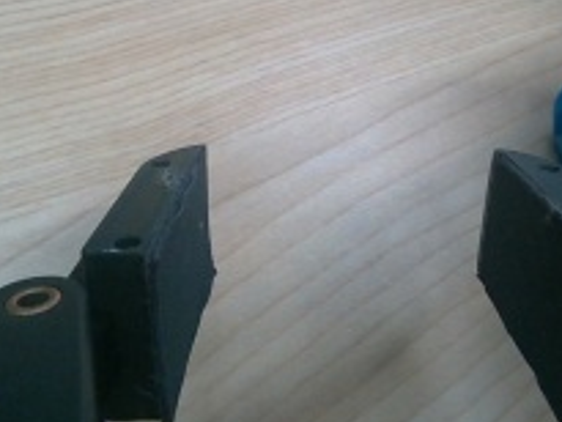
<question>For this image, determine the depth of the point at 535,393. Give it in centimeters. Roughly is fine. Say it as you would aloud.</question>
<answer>twelve centimetres</answer>
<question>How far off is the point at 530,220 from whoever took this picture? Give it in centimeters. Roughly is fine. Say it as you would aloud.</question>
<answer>nine centimetres</answer>
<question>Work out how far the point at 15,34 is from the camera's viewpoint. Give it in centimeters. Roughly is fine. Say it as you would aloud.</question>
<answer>fourteen centimetres</answer>
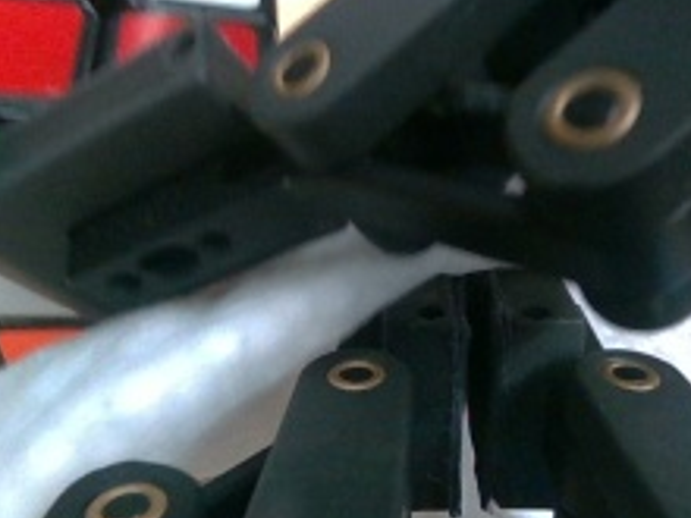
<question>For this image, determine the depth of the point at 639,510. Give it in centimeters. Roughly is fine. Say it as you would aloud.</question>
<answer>six centimetres</answer>
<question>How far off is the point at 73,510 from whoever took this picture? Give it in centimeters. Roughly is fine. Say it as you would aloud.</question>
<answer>seven centimetres</answer>
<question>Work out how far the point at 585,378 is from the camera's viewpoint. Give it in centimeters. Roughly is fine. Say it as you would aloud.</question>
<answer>eight centimetres</answer>
